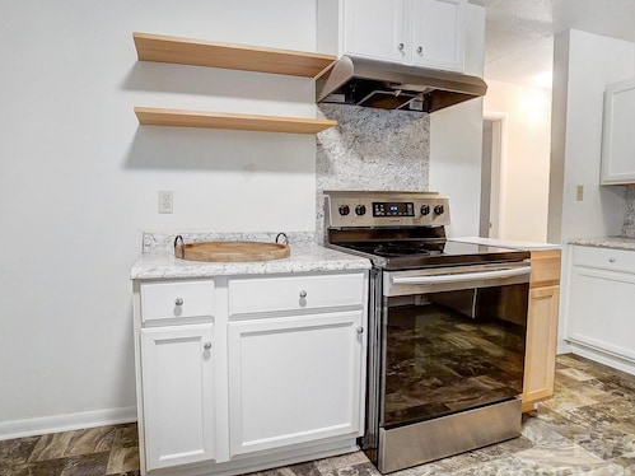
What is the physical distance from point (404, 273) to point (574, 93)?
7.69ft

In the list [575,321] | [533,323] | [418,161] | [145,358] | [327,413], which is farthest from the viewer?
[575,321]

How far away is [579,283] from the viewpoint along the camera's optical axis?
2932mm

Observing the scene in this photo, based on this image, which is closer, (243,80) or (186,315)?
(186,315)

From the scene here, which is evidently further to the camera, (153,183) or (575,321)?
(575,321)

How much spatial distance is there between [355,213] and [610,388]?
1.90 m

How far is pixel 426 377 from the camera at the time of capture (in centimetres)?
165

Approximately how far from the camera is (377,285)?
159cm

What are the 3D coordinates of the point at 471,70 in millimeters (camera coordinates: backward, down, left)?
(-2314, -961, -880)

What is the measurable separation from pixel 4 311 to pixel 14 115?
2.93 ft

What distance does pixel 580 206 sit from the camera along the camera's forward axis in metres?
3.01

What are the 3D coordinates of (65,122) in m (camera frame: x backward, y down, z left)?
(-1.76, -0.53, 1.16)

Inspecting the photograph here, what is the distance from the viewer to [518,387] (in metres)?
1.87

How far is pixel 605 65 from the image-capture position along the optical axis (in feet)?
9.93

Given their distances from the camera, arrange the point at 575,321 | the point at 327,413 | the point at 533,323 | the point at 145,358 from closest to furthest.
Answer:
the point at 145,358 < the point at 327,413 < the point at 533,323 < the point at 575,321

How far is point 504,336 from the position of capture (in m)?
1.81

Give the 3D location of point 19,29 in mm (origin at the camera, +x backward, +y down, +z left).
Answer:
(-1683, -922, 1321)

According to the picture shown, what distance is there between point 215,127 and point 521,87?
11.8 feet

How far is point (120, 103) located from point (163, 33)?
1.32 feet

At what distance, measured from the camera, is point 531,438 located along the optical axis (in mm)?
1902

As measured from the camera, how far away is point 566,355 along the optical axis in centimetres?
299

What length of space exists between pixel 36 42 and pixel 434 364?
224 cm

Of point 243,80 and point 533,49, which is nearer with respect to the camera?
point 243,80
